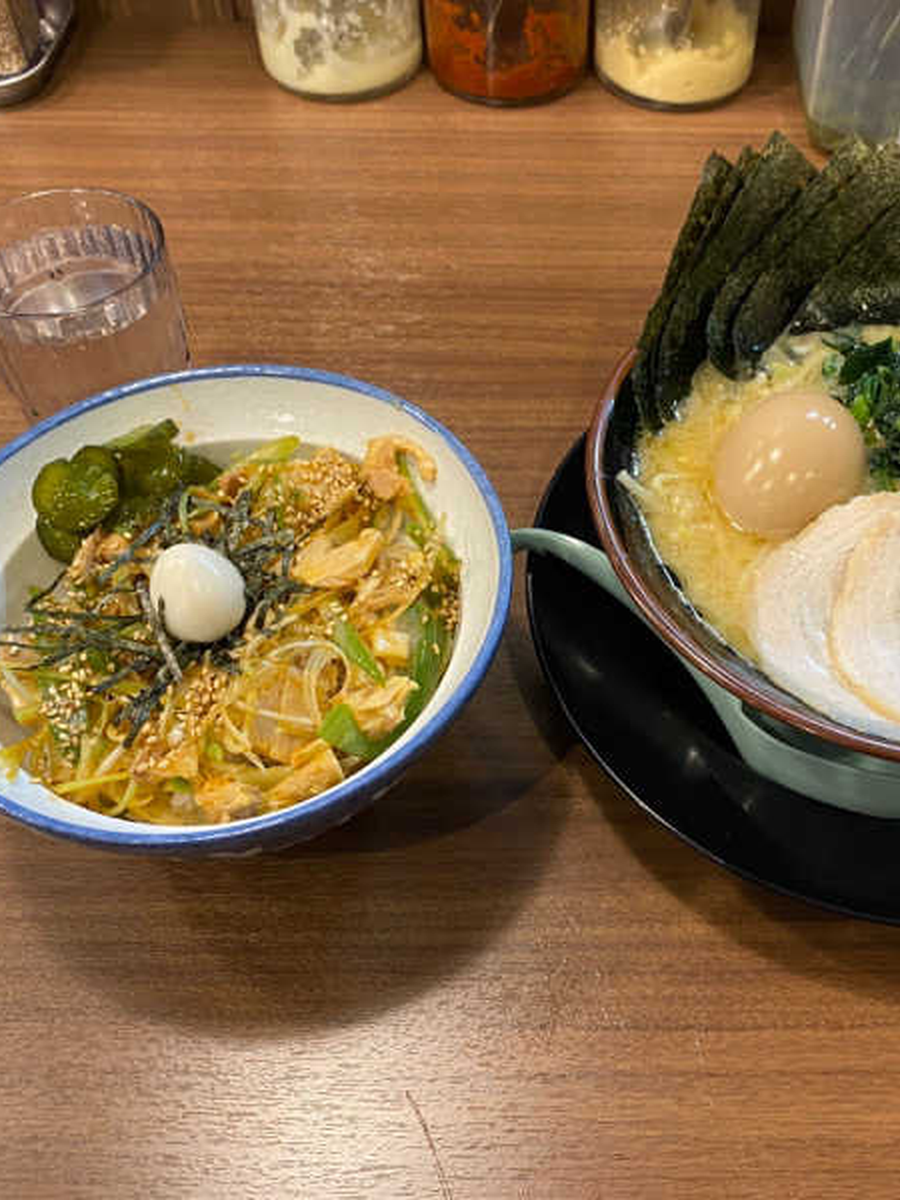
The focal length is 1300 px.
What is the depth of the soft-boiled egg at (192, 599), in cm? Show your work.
Edges: (196, 543), (196, 644)
Physical size ≈ 2.9 cm
Apparent size = 644 − 543 = 101 px
Distance from the camera = focal length × physical size / apparent size = 1300 × 2.9 / 101 = 37.3 cm
